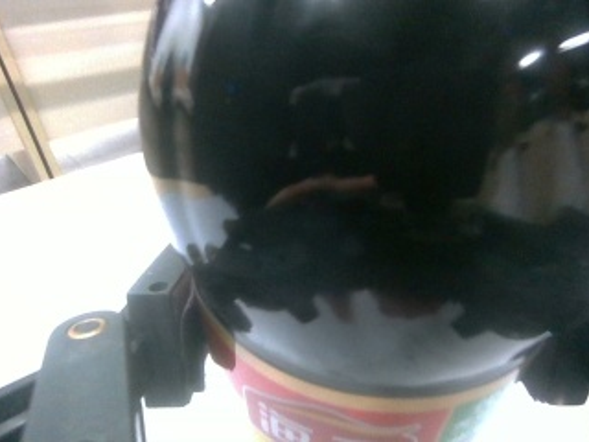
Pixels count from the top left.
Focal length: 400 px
Question: Can you estimate how far the bottle near (383, 139) is from the red label near (328, 409)?
Answer: approx. 0.051 m

Question: Looking at this photo, what's the depth of the red label near (328, 409)?
Answer: approx. 0.072 m

Question: Let me know the depth of the bottle near (383, 139).
Answer: approx. 0.046 m

